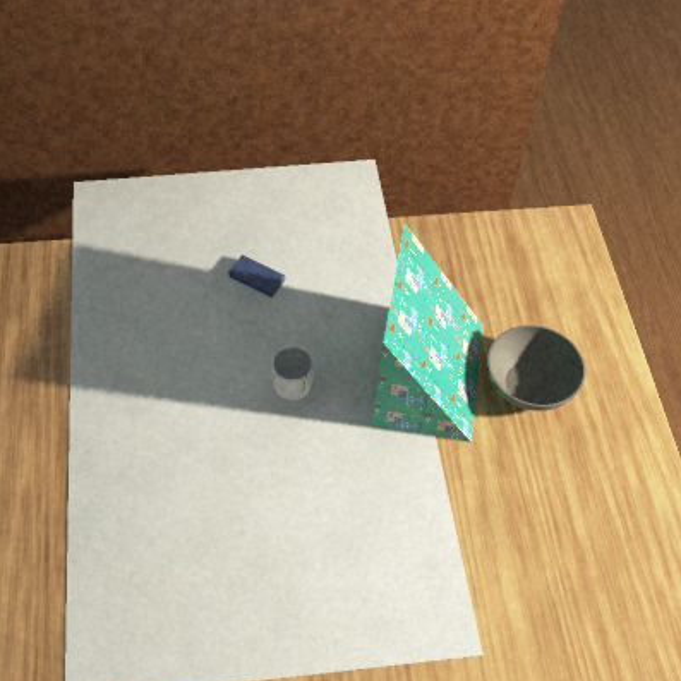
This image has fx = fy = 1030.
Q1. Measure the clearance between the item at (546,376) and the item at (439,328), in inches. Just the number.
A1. 0.8

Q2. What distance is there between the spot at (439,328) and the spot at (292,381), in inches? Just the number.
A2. 6.6

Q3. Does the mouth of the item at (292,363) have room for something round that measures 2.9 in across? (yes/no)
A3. no

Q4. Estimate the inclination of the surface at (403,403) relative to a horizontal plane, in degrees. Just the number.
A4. 90

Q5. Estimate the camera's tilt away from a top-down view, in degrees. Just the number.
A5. 34

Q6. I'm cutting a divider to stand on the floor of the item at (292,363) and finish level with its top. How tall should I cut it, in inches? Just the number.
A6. 1.4

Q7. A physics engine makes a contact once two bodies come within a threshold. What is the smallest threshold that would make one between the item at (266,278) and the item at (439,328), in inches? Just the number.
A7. 5.2

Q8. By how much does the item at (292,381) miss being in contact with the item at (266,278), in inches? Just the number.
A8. 3.9

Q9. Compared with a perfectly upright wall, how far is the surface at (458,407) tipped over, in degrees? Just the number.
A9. 34

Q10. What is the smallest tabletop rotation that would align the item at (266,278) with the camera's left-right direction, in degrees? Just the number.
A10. 29

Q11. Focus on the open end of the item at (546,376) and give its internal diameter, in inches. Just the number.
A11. 4.0

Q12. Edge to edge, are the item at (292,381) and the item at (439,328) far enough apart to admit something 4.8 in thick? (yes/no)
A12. no

